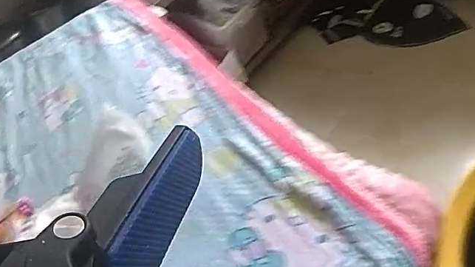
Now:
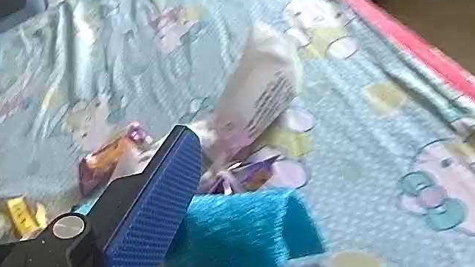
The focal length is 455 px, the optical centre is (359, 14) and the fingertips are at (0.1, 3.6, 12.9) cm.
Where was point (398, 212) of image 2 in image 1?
[228, 264]
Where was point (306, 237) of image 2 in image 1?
out of view
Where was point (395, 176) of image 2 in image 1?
[227, 232]
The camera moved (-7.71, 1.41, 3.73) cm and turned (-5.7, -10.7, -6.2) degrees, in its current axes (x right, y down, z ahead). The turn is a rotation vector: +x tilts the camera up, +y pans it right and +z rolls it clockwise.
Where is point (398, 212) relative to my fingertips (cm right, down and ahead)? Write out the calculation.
Match in image 1: (228, 264)
Lens distortion: too large to triangulate
Estimated depth ≈ 25.9 cm
Right of the camera ≈ 2.4 cm
Down from the camera ≈ 12.1 cm
From the fingertips = (right, down, depth) − fingertips = (2.4, 12.1, 25.9) − (0.1, 3.6, 12.9) = (2.3, 8.5, 13.0) cm
If I closed now, would that point be between the fingertips? no
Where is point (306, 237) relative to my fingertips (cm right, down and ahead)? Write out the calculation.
Match in image 1: out of view, so can't triangulate
Estimated depth ≈ 23.4 cm
Right of the camera ≈ -3.0 cm
Down from the camera ≈ 12.6 cm
From the fingertips = (right, down, depth) − fingertips = (-3.0, 12.6, 23.4) − (0.1, 3.6, 12.9) = (-3.1, 9.0, 10.5) cm
If I closed now, would that point be between the fingertips? no
